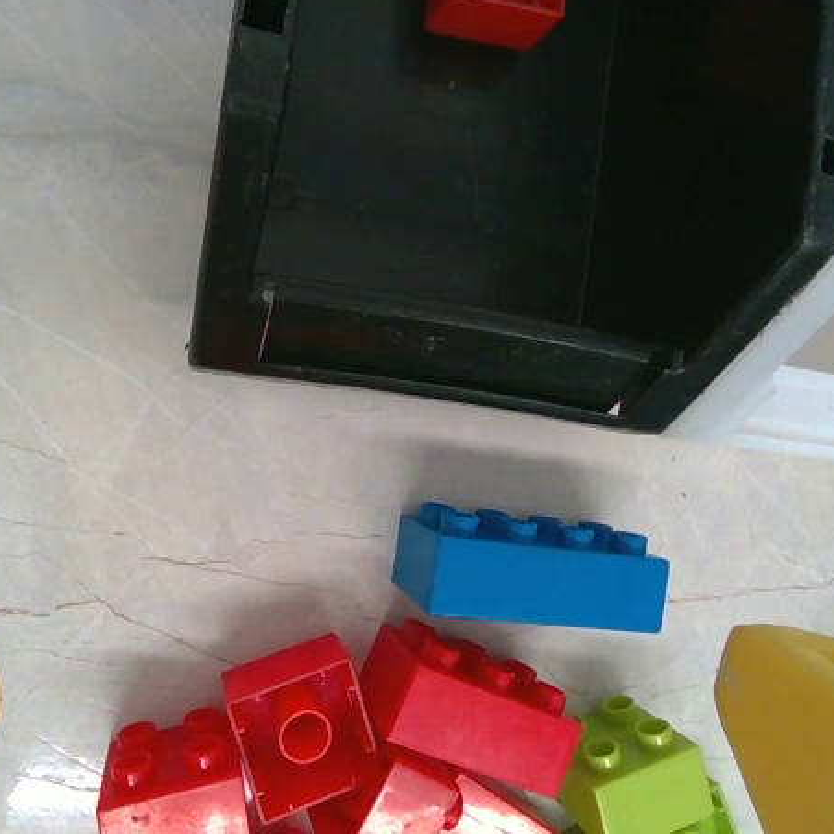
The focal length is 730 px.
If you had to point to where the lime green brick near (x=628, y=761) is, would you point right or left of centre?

right

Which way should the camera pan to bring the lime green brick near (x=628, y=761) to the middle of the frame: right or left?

right

